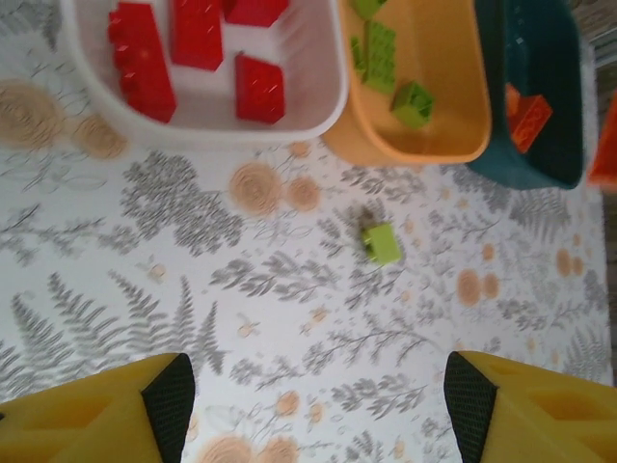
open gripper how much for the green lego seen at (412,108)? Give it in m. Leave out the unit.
0.041
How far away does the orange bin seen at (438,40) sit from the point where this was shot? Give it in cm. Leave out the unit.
37.7
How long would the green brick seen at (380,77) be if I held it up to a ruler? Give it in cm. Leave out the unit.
6.5
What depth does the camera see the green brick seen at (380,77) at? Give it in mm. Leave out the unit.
347
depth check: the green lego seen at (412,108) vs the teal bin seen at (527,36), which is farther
teal bin
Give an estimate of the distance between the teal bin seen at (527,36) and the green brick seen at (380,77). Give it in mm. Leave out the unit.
294
